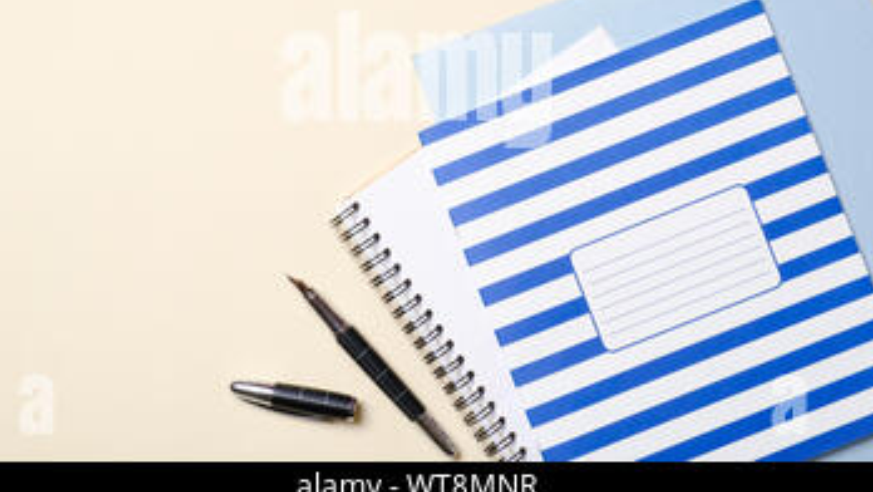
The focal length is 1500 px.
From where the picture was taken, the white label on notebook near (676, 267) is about 70.3 cm away.
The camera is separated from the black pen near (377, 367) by 70.4 cm.
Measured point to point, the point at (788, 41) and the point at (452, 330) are 20.8 cm apart.
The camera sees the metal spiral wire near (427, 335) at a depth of 70.8 cm.
